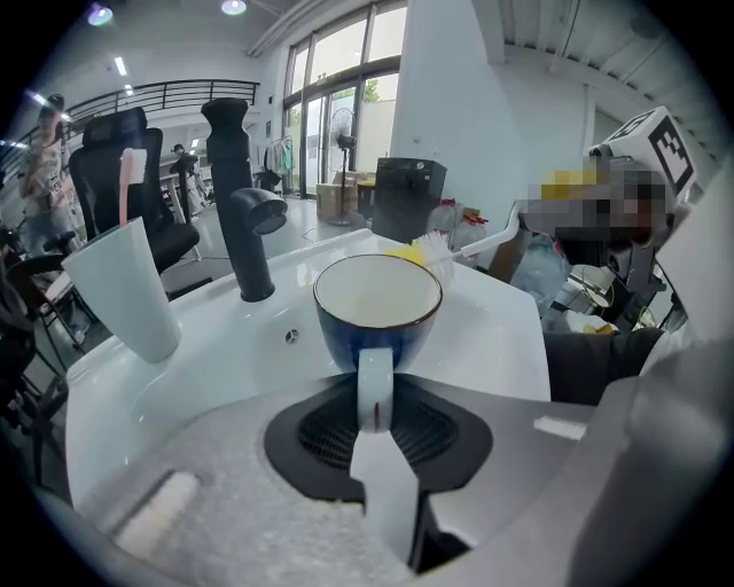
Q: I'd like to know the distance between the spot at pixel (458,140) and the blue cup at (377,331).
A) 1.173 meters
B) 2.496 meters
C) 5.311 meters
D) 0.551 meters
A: B
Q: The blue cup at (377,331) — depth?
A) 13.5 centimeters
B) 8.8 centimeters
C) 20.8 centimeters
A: B
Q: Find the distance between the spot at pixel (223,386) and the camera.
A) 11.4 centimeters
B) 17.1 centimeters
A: A
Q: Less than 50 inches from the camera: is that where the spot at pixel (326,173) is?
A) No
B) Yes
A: A
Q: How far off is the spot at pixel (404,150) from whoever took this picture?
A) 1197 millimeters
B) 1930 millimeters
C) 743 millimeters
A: B
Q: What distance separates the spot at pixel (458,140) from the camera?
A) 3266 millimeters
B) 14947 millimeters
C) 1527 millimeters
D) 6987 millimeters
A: C
